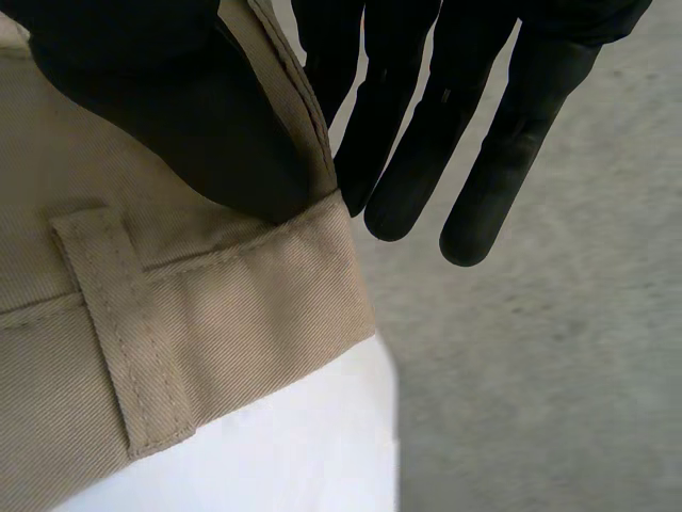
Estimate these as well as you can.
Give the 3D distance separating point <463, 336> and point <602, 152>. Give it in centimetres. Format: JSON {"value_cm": 32.3}
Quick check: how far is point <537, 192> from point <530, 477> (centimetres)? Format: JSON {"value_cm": 48.7}
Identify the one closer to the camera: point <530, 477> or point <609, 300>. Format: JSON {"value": "point <609, 300>"}
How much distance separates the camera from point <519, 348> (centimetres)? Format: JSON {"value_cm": 64.5}
